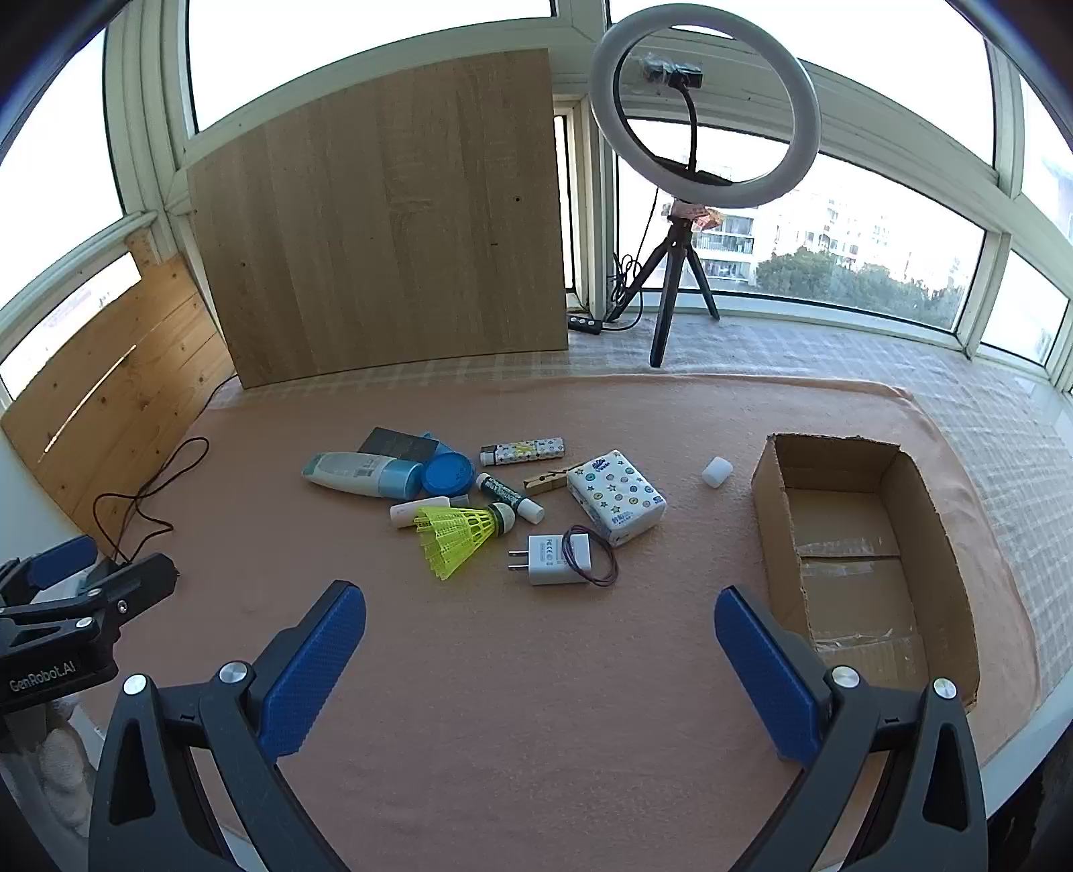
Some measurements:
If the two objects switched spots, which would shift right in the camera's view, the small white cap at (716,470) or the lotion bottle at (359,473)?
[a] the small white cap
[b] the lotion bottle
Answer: b
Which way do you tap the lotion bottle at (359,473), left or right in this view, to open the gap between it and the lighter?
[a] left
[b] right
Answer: a
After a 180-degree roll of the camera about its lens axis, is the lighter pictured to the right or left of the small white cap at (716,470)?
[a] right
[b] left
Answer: a
